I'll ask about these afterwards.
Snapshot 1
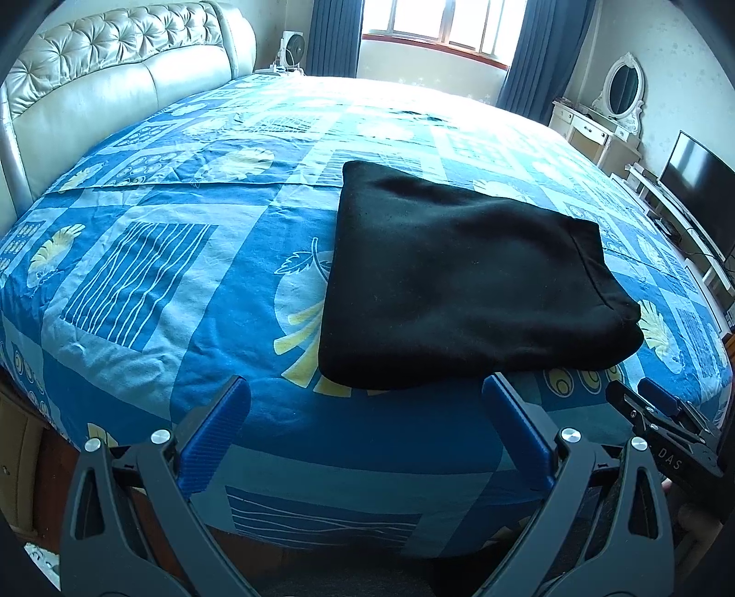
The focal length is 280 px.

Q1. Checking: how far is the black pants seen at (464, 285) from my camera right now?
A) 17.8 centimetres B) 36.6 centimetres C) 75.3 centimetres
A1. A) 17.8 centimetres

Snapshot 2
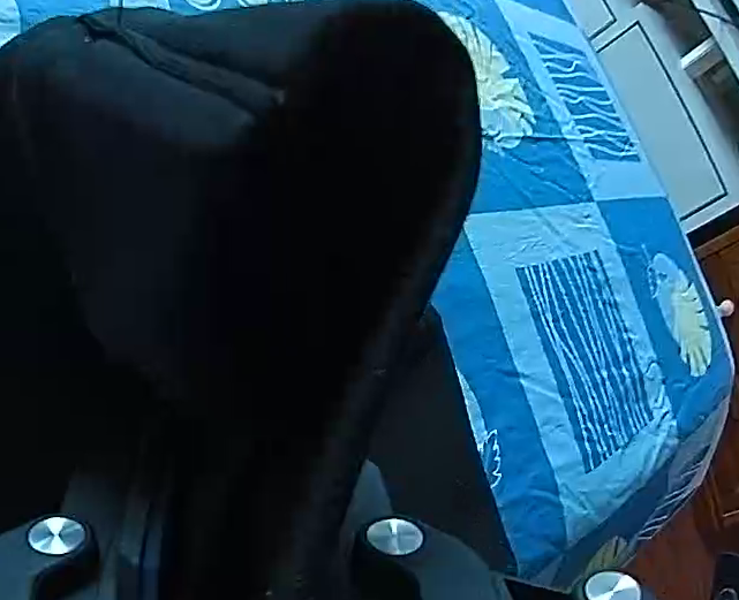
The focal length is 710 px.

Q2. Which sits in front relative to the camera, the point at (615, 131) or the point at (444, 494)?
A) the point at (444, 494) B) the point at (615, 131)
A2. A) the point at (444, 494)

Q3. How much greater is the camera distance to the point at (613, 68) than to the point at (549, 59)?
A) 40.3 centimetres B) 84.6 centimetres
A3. B) 84.6 centimetres

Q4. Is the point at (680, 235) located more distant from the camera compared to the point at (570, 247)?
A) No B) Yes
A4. B) Yes

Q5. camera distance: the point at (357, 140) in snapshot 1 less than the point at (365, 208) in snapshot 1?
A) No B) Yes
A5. A) No

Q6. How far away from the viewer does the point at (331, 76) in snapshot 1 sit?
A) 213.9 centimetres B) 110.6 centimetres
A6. A) 213.9 centimetres

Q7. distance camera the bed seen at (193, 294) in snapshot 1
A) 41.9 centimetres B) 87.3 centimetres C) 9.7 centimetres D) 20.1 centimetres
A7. D) 20.1 centimetres

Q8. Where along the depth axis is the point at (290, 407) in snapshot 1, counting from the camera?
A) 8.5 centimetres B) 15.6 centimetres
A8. B) 15.6 centimetres

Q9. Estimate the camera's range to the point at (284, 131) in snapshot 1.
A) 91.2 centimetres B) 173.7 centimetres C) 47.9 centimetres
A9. C) 47.9 centimetres

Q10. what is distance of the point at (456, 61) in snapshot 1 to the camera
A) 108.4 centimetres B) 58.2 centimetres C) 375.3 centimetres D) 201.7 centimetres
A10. D) 201.7 centimetres

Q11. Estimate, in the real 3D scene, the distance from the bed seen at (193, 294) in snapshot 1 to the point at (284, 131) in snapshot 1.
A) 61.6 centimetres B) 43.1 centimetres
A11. B) 43.1 centimetres

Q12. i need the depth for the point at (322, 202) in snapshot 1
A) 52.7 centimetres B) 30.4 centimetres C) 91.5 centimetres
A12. B) 30.4 centimetres

